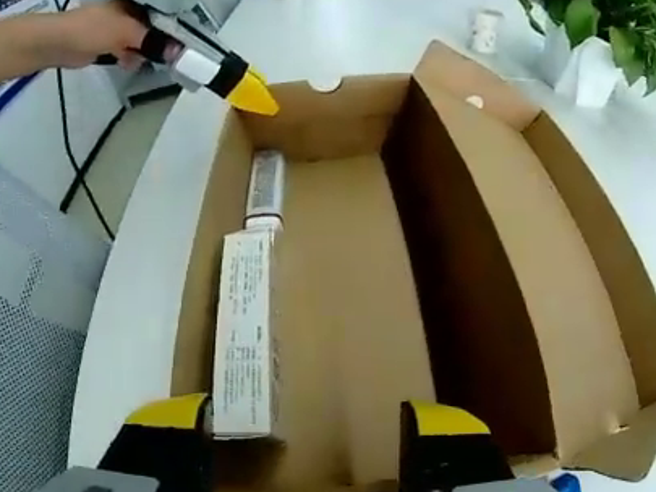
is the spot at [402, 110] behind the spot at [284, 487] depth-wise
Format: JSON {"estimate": true}
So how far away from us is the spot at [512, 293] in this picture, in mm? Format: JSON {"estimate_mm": 144}
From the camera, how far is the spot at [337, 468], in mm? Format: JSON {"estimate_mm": 171}
